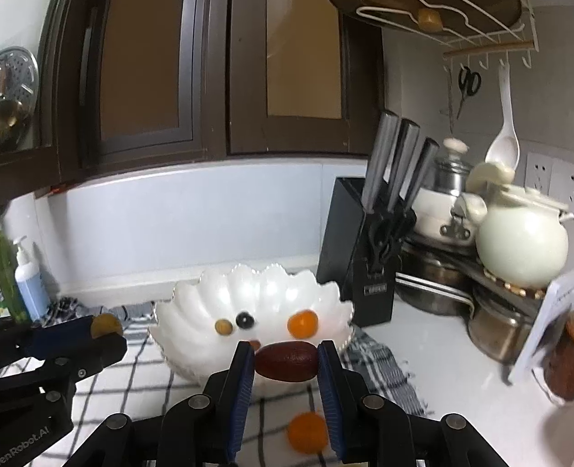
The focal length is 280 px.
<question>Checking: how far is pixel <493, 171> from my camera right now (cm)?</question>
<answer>29 centimeters.</answer>
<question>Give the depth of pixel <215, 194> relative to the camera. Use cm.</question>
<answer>50 centimeters.</answer>
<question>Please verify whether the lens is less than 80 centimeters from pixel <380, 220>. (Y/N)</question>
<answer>Y.</answer>
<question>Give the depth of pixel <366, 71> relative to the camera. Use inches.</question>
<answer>22 inches.</answer>
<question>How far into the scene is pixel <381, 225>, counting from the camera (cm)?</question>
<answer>36 centimeters.</answer>
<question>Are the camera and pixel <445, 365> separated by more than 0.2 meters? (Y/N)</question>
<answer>Y.</answer>
